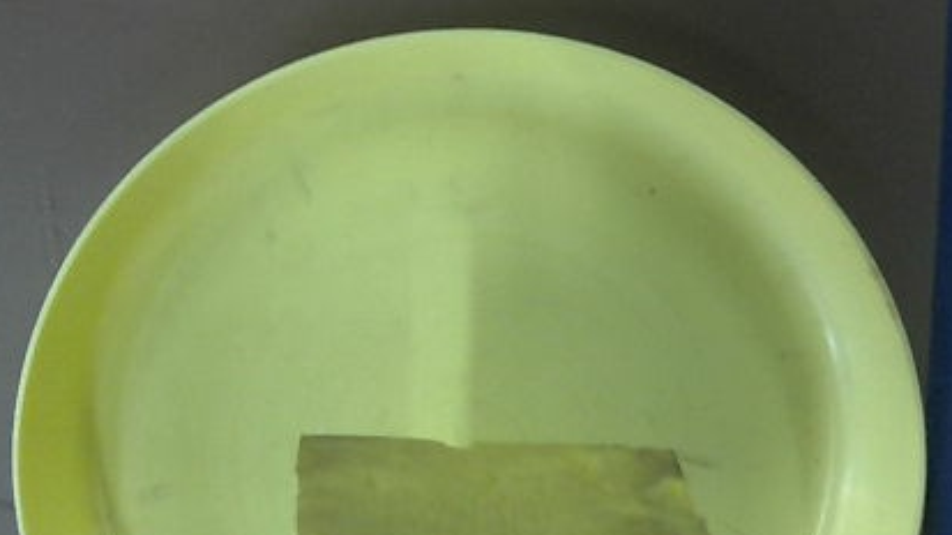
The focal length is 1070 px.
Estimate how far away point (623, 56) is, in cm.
20.3
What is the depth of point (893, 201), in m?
0.224
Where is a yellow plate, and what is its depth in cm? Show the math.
Location: (466, 234)
Edge pixels: (20, 406), (911, 360)
Apparent size = √((911 - 20)² + (406 - 360)²) = 892 px
Actual size ≈ 18.0 cm
Distance = focal length × actual size / apparent size = 1070 × 18.0 / 892 = 21.6 cm
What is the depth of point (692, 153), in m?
0.214
